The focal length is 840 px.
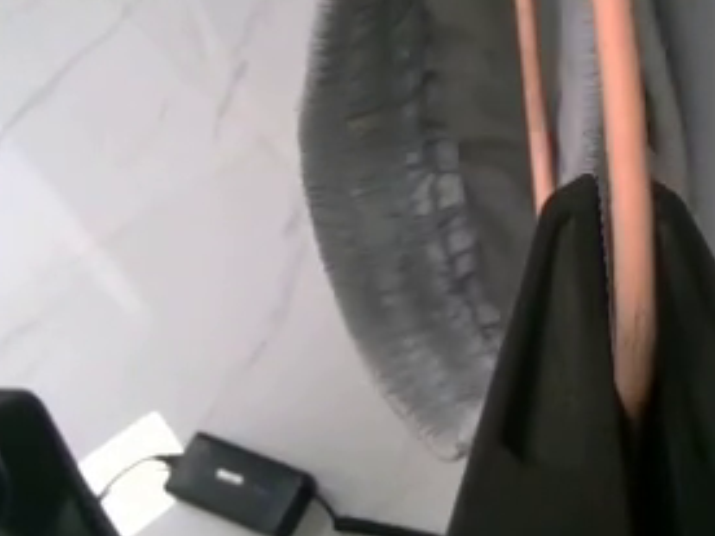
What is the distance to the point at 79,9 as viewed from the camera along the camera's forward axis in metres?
2.100

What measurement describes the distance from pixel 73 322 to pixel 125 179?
1.042 feet

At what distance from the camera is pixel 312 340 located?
1.411 meters

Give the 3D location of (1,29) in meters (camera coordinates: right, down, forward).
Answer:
(-0.813, -0.560, 2.117)

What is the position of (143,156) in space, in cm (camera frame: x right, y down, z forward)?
(-40.8, -22.2, 175.3)

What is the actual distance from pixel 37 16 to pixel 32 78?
0.231 m

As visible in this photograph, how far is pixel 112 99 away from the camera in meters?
1.878

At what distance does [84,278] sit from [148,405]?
31.2 cm

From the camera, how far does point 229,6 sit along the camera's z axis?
1.982 m

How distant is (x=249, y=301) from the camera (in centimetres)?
148.4

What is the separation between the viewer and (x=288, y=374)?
1.386 metres

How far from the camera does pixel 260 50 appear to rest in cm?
186.4

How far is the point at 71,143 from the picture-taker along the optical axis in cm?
182.3

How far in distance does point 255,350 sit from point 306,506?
0.285 metres

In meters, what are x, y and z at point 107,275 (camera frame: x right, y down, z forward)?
(-0.428, 0.011, 1.594)

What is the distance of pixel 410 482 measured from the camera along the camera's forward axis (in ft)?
4.055
